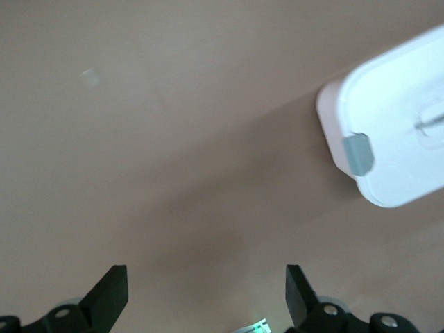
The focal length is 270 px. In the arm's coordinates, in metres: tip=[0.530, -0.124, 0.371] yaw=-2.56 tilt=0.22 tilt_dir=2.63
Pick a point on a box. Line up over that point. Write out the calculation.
Box: pixel (388, 132)
Spot straight below the gripper: (198, 147)
Error right in the image: about 0.285 m
Error up in the image: about 0.040 m
Image right, in the arm's axes = (cos(yaw), sin(yaw)) = (cos(-2.56), sin(-2.56)) = (-0.836, -0.549)
Image up, in the arm's axes = (-sin(yaw), cos(yaw)) = (0.549, -0.836)
Move = error right * image right + error up * image up = 0.285 * (-0.836, -0.549) + 0.040 * (0.549, -0.836) = (-0.216, -0.190) m
Goal = tip + move = (0.530, -0.124) + (-0.216, -0.190) = (0.314, -0.314) m
Length of the move = sqrt((-0.216)^2 + (-0.190)^2) = 0.288 m
Lined up before moving (within 0.02 m)? 0.288 >= 0.02, so no
